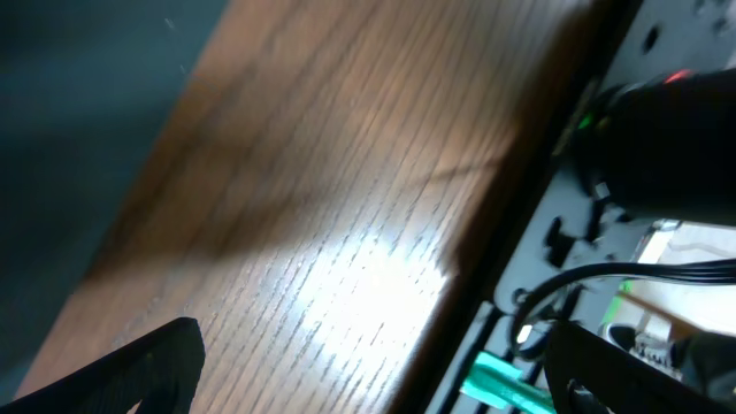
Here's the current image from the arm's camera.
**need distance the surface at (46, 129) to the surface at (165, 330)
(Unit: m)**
roughly 0.103 m

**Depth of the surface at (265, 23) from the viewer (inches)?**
roughly 6.1 in

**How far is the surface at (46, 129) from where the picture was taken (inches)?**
roughly 5.3 in

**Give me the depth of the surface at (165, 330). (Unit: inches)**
roughly 3.3 in

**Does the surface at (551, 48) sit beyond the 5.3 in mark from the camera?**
yes

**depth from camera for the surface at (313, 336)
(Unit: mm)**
roughly 173 mm

